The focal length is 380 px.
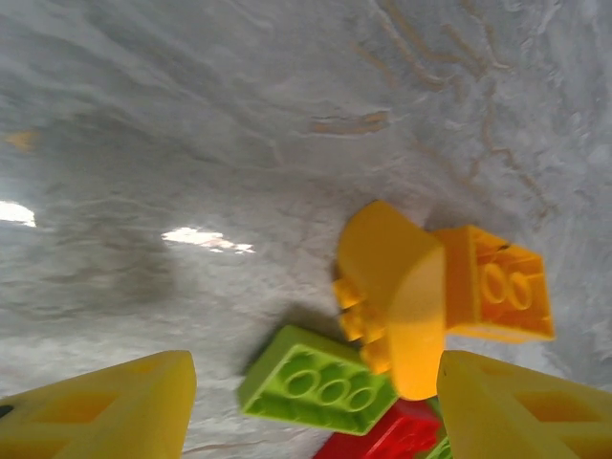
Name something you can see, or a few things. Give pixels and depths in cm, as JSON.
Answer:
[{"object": "green flat brick", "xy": [287, 378], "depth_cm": 12.4}, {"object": "orange brick", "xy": [497, 287], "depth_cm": 12.4}, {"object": "red brick", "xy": [397, 435], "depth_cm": 15.7}]

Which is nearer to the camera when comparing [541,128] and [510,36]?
[510,36]

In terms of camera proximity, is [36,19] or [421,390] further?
[421,390]

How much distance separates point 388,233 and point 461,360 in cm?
3.9

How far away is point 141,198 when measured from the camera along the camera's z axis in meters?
0.091

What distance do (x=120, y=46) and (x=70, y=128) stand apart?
2.0 centimetres

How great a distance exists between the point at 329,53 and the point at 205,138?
0.037m

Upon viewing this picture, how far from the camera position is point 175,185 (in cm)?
9.3

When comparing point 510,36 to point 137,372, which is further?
point 510,36

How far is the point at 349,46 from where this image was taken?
0.308 ft

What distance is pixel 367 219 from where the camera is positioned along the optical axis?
115 millimetres

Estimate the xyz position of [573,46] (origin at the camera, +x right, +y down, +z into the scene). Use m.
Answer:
(0.086, -0.060, 0.122)

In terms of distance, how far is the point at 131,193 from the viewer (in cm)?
9.0

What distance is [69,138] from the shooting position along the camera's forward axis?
8.0 centimetres

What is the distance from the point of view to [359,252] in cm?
11.2

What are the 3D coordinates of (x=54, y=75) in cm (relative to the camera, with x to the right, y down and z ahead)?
(-5.1, -3.1, 7.4)

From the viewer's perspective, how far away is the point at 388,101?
0.345ft

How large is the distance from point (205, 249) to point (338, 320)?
2.31 inches
